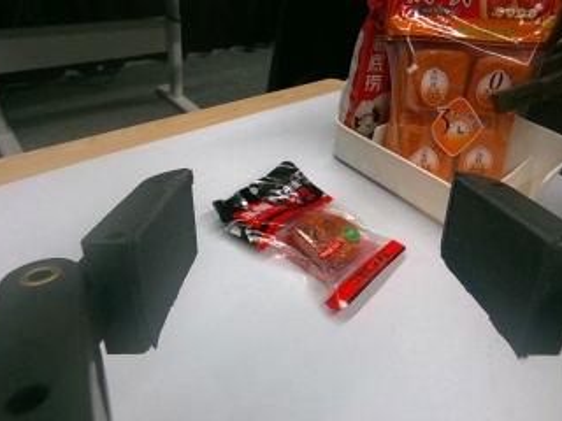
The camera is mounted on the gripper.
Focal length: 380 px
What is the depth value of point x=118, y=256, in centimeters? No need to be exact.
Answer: around 7 centimeters
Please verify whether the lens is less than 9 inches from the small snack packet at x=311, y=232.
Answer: no
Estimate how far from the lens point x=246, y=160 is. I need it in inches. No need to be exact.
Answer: around 17 inches
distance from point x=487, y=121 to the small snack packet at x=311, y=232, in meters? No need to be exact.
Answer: around 0.24 meters
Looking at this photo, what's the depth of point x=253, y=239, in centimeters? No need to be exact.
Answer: around 33 centimeters
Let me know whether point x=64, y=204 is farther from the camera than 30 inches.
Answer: no
